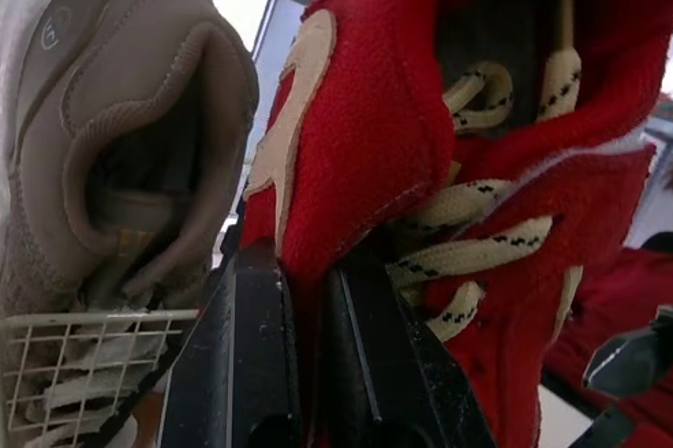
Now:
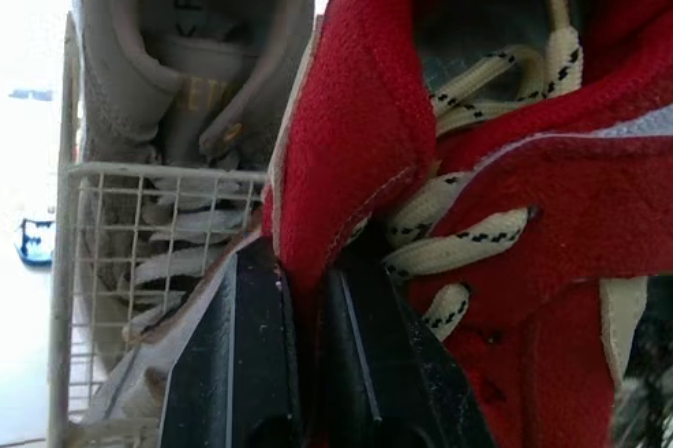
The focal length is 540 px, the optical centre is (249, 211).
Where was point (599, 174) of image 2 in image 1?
on the gripper
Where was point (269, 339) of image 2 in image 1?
on the gripper
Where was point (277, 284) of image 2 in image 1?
on the gripper
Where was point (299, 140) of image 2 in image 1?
on the gripper
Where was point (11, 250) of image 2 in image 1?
out of view
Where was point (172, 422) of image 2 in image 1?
on the gripper
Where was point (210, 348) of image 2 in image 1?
on the gripper
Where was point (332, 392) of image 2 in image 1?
on the gripper
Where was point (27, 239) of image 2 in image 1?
out of view
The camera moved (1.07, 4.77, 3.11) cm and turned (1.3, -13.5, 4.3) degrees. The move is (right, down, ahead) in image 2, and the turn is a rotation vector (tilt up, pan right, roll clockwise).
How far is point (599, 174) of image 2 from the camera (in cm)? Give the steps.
Same point in image 1: it moves with the camera, so can't triangulate
Depth by eye ≈ 7.6 cm
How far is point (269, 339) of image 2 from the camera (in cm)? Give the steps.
Same point in image 1: it moves with the camera, so can't triangulate
Depth by eye ≈ 6.6 cm
